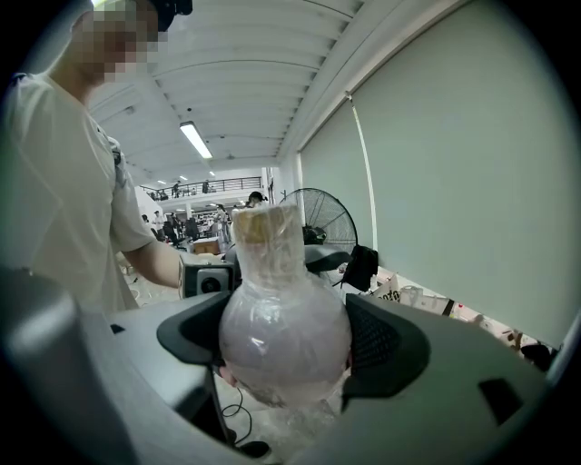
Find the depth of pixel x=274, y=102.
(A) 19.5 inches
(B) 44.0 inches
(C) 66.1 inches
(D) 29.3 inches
(C)
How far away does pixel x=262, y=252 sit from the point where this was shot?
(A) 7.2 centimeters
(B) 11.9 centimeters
(A)
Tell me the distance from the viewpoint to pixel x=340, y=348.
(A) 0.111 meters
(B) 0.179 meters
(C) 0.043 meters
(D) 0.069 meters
(D)
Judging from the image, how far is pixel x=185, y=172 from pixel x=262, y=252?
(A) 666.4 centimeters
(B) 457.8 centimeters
(B)
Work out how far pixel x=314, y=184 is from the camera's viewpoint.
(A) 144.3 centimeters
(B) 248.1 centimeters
(B)
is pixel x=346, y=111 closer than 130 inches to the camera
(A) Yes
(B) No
(A)
